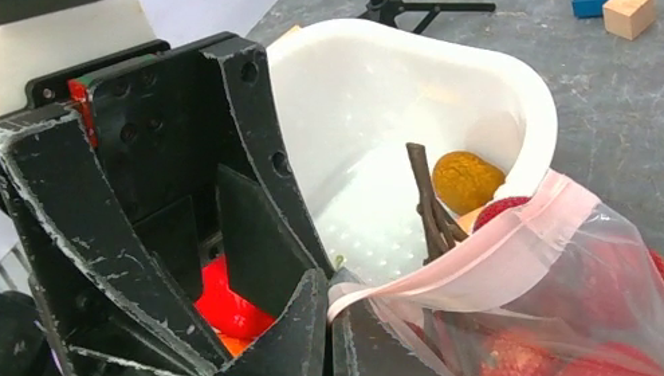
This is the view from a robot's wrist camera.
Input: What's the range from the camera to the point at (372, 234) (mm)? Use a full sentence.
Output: The distance between the lens and the point at (372, 234) is 525 mm.
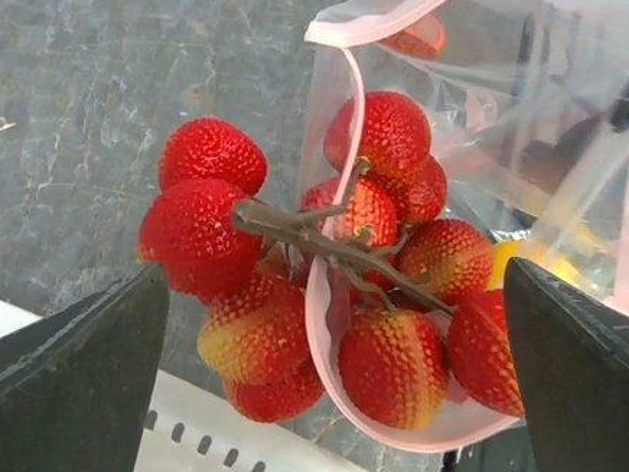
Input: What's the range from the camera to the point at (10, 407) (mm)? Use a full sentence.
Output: The distance between the lens and the point at (10, 407) is 82 mm.
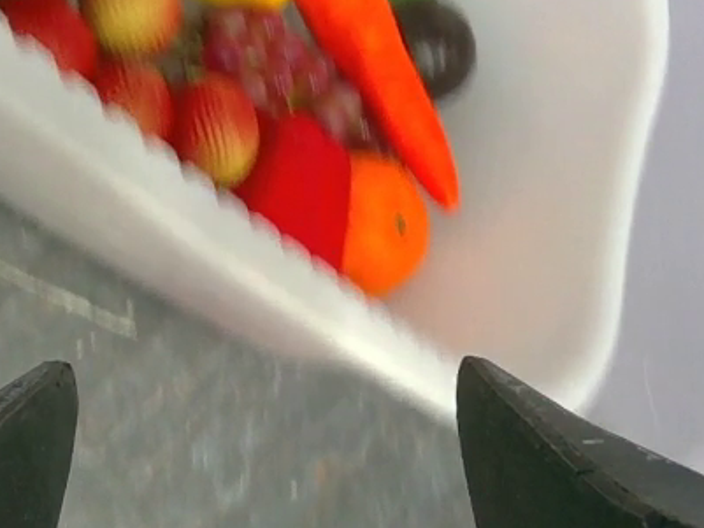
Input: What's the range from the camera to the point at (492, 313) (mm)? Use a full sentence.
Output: The distance between the lens and the point at (492, 313) is 348 mm.
